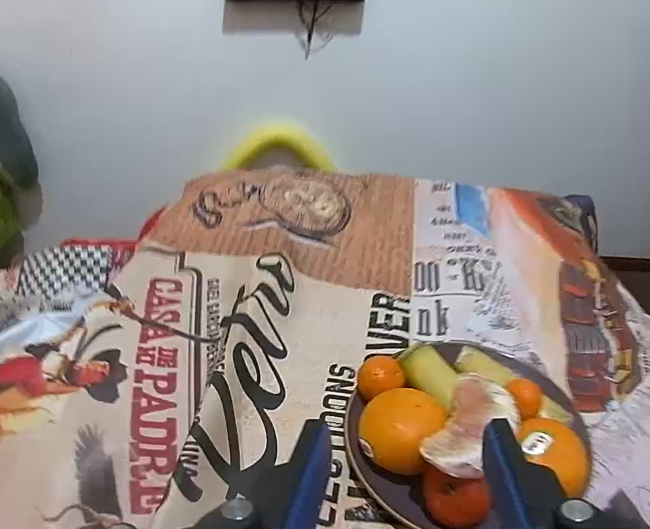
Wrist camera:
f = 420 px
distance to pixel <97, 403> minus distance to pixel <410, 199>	-0.343 metres
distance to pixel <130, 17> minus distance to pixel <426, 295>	0.565 metres
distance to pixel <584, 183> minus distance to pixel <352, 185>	0.816 metres
